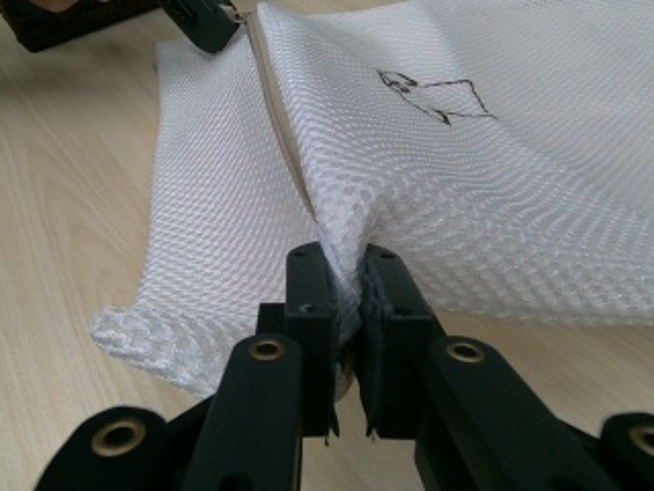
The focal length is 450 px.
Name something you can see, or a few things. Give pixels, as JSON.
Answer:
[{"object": "mesh bag", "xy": [518, 185]}]

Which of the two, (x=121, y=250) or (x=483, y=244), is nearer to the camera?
(x=483, y=244)

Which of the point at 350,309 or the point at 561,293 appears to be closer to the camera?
the point at 350,309

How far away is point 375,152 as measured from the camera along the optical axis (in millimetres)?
136

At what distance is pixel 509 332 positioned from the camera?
17.3 cm

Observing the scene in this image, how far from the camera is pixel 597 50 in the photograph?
28.1cm

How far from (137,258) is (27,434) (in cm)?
8.2

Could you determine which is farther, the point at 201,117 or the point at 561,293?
the point at 201,117

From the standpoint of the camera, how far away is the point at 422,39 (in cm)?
29.0

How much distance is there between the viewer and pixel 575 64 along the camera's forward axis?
276 mm

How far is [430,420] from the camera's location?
0.070m

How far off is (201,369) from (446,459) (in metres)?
0.060

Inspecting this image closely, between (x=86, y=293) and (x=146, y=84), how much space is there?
16.7 cm

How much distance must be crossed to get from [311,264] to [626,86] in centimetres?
25.5

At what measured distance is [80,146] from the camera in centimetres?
25.5

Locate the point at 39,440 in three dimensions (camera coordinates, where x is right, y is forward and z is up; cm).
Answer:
(-10.4, 15.3, -7.1)

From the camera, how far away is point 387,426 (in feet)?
0.251

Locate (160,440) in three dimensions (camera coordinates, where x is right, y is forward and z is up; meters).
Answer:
(-0.021, 0.054, -0.024)
